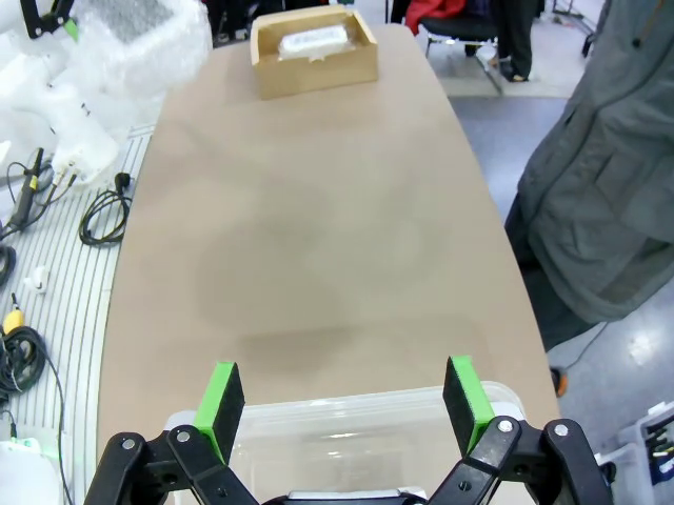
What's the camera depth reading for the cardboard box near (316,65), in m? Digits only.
0.675
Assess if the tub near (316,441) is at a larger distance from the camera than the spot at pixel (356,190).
no
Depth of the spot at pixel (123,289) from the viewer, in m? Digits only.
0.524
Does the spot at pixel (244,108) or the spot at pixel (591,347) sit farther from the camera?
spot at pixel (591,347)
